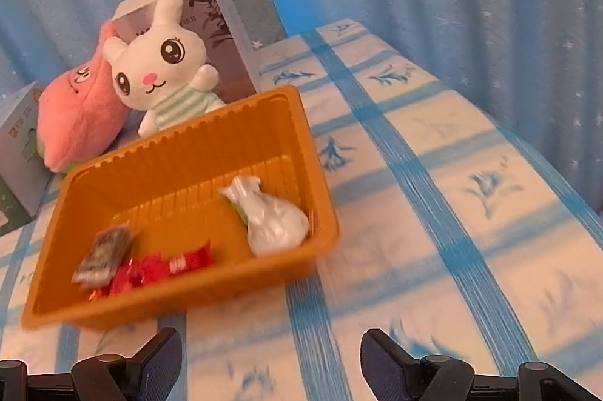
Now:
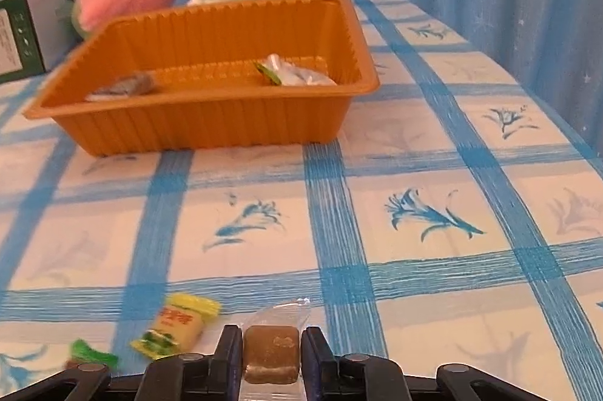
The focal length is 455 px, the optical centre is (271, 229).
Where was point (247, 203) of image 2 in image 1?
[244, 373]
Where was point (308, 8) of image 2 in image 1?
[257, 110]
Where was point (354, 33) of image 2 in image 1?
[307, 152]
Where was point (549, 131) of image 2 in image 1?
[535, 188]
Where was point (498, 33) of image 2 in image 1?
[467, 30]
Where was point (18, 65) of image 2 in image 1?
[4, 220]
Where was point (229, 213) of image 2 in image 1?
[230, 388]
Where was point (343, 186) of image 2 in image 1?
[328, 333]
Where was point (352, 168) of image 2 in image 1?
[335, 306]
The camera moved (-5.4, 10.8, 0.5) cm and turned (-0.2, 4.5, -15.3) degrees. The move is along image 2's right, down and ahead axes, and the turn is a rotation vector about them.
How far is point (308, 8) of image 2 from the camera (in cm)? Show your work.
Same point in image 1: (257, 110)
Lens distortion: too large to triangulate
Estimated depth ~ 42.9 cm
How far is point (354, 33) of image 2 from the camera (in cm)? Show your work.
Same point in image 1: (307, 152)
Lens distortion: too large to triangulate
Estimated depth ~ 35.3 cm
